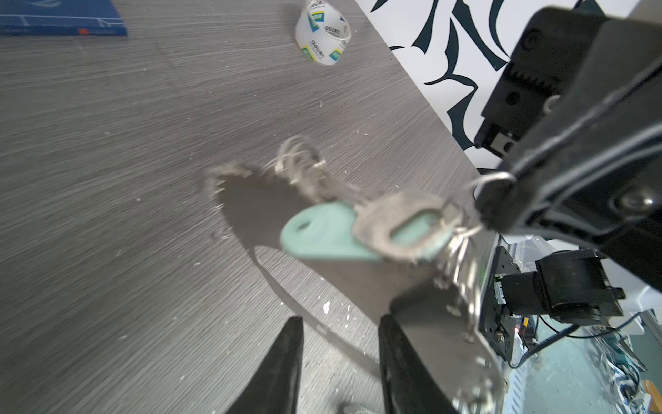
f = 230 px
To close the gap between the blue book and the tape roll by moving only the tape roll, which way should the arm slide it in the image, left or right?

left

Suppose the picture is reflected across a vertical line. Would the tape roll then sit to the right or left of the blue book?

left

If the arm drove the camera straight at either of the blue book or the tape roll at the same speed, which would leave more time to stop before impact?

the tape roll

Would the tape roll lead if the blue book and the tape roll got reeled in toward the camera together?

no

